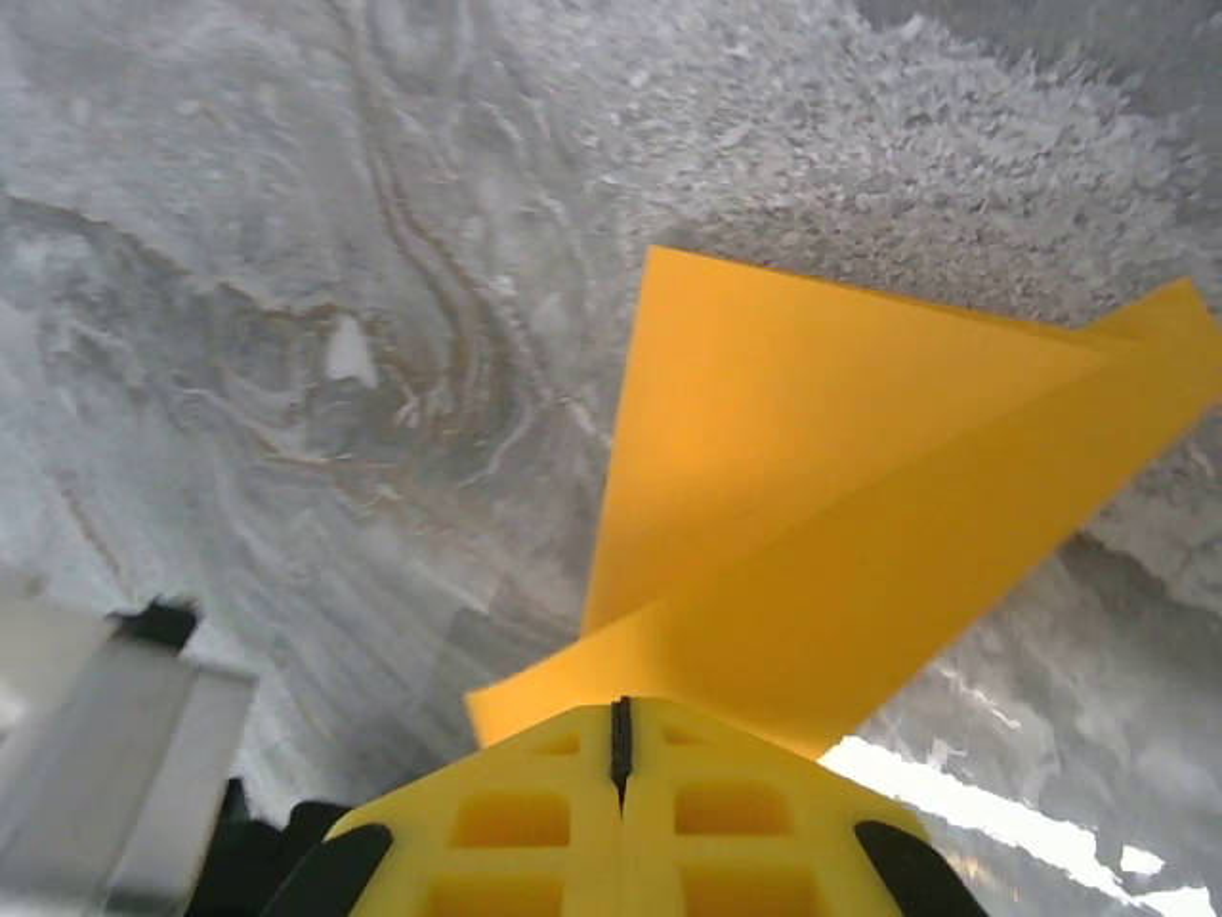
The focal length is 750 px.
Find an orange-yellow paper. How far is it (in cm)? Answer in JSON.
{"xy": [846, 463], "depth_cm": 11.3}
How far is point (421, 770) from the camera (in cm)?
19.6
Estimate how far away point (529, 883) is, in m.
0.06
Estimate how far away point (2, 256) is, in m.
0.34
